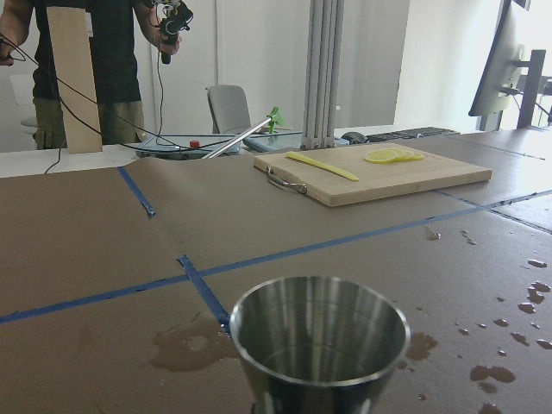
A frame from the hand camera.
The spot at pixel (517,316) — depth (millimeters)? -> 311 mm
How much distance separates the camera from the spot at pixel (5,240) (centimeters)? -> 41.1 cm
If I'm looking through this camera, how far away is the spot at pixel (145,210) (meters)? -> 0.502 m
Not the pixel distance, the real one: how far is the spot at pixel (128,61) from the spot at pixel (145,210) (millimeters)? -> 1247 mm
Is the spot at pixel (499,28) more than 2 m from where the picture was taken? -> No
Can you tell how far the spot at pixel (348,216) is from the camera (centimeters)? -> 49.8 cm
